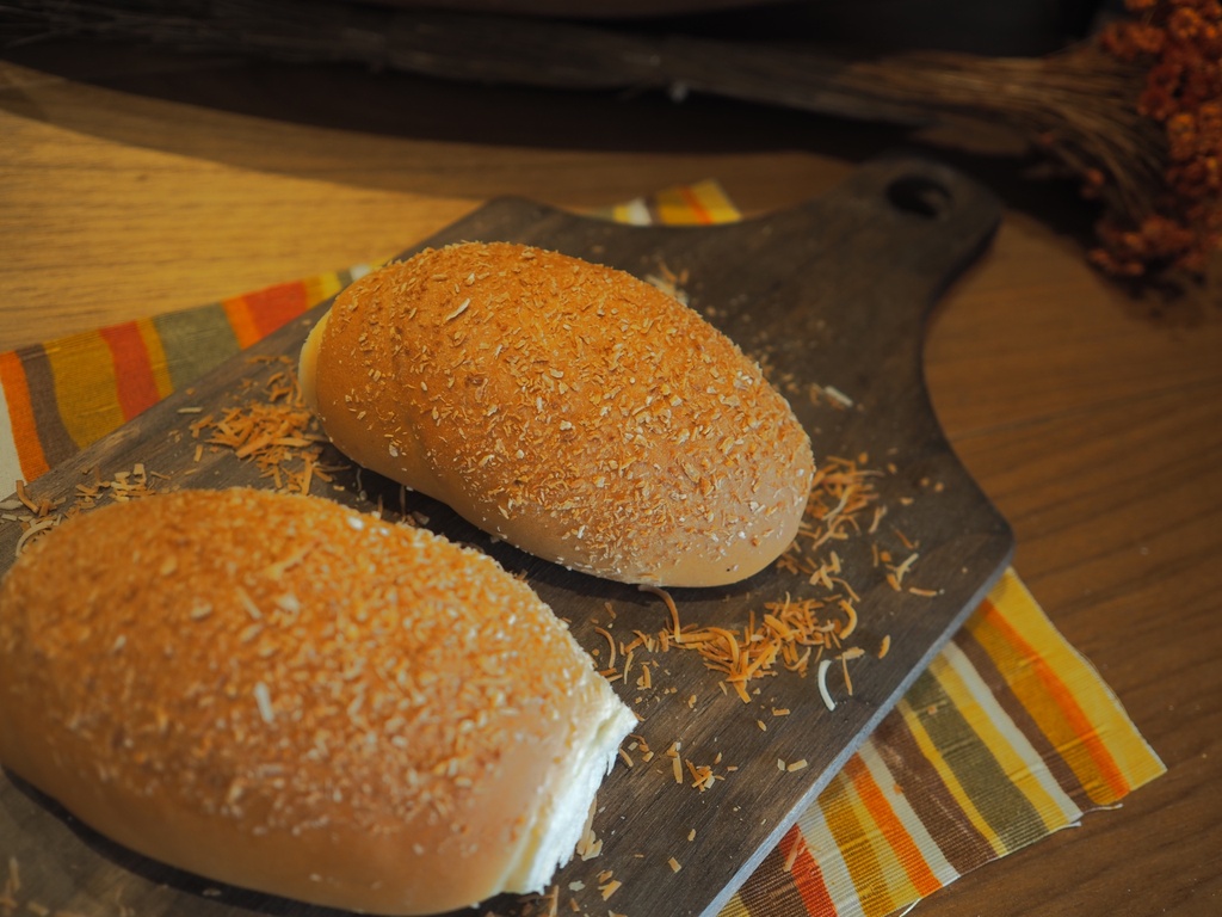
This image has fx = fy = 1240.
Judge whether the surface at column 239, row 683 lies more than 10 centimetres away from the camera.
Yes
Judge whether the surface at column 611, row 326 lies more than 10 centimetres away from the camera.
Yes
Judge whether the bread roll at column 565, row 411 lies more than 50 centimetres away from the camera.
No
